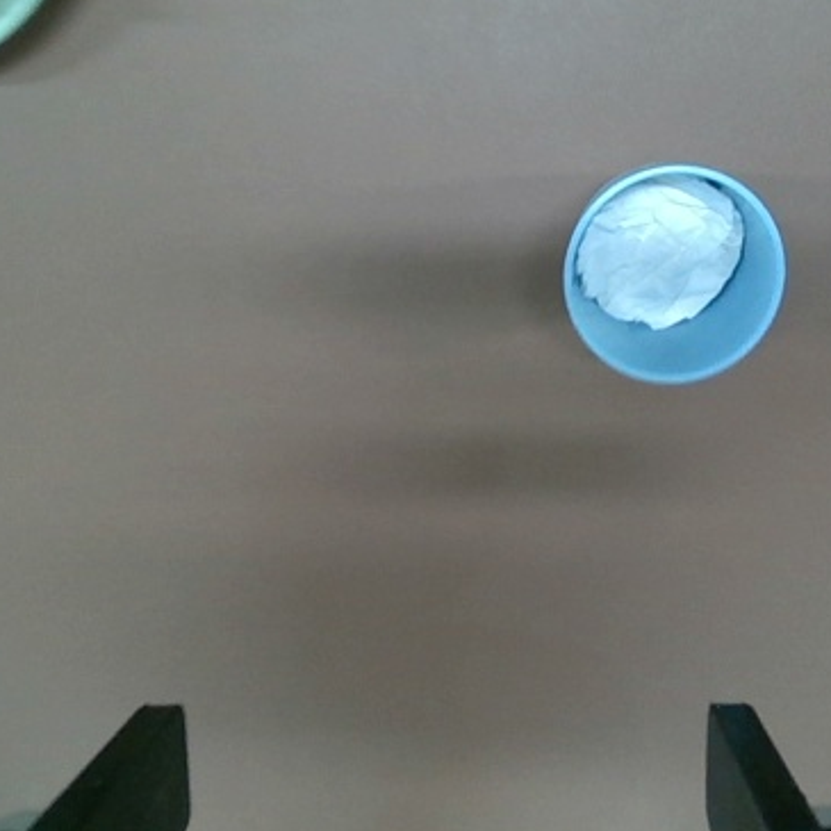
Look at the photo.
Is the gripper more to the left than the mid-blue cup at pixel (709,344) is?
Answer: yes
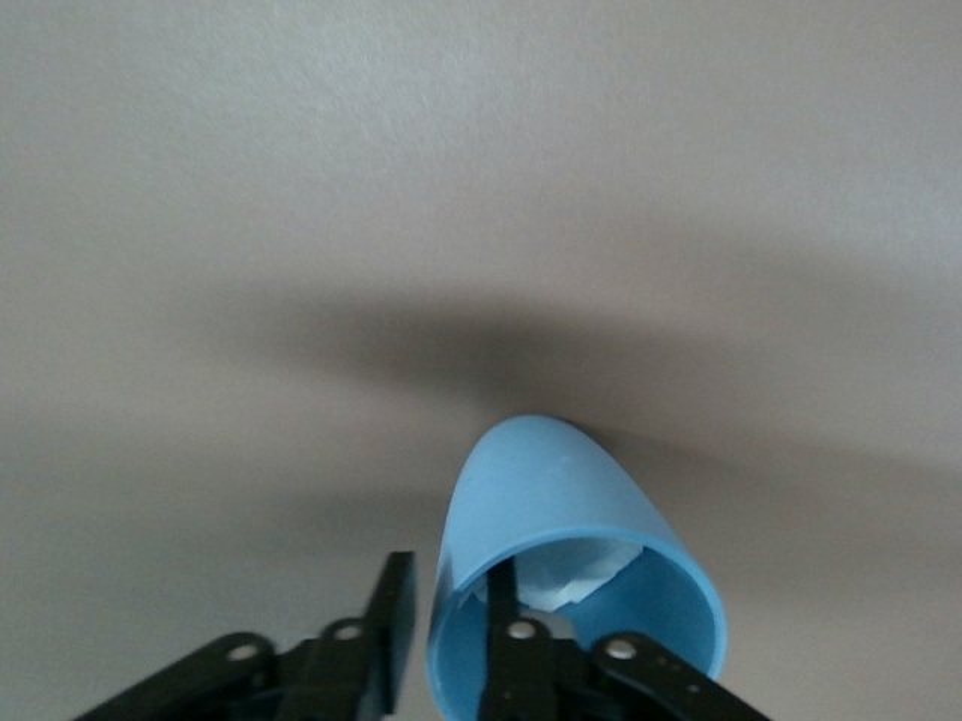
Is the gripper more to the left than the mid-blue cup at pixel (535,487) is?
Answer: yes
